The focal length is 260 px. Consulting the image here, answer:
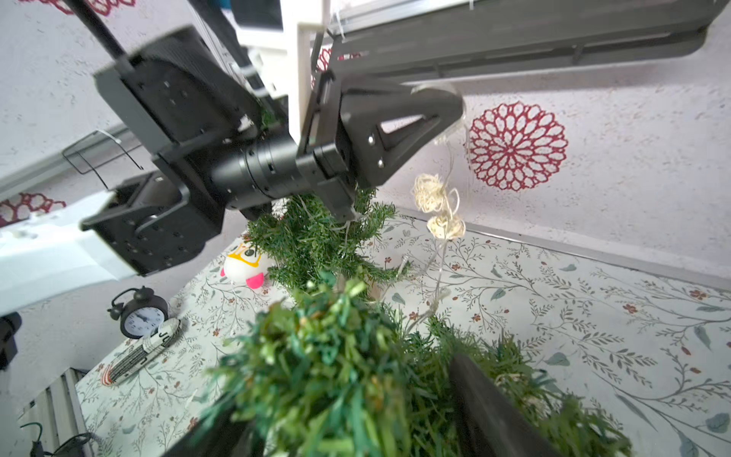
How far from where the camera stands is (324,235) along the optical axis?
0.315 m

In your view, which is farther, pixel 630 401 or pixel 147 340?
pixel 147 340

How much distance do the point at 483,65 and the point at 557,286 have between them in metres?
0.367

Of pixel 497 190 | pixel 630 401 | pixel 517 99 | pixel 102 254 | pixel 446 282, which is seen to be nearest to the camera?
pixel 102 254

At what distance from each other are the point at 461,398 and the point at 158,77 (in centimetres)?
22.5

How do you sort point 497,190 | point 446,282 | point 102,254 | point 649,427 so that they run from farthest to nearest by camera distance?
point 497,190
point 446,282
point 649,427
point 102,254

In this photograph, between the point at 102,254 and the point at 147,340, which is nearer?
the point at 102,254

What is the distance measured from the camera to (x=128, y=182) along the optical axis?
21.9 cm

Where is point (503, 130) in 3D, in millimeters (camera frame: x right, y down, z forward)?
(258, -160, 467)

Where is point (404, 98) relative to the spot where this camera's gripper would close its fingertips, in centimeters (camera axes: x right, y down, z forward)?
(2.8, -13.1, 8.0)

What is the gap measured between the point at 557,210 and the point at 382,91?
49.5cm

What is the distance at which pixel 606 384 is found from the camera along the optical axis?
34.1 cm

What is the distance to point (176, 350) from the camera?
1.873 ft

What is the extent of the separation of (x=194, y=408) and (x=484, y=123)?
0.729m

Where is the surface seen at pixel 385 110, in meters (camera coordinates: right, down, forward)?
(0.016, -0.070, 0.170)

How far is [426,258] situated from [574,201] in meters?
0.290

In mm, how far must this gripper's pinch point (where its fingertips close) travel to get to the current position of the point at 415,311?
417

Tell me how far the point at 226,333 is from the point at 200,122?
525 millimetres

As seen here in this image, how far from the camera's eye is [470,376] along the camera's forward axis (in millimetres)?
81

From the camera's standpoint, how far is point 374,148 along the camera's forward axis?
184 millimetres

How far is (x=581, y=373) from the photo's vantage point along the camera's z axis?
35.7cm

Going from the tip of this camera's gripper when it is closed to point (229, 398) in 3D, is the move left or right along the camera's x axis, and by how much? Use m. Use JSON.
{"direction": "left", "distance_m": 0.035}

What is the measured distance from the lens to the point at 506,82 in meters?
0.417

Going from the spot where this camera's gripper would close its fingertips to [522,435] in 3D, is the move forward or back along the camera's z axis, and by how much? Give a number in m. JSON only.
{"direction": "back", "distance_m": 0.035}

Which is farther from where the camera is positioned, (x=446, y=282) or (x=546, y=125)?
(x=446, y=282)

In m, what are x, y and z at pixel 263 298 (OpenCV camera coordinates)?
(-0.237, 0.166, 0.612)

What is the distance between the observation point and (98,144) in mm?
561
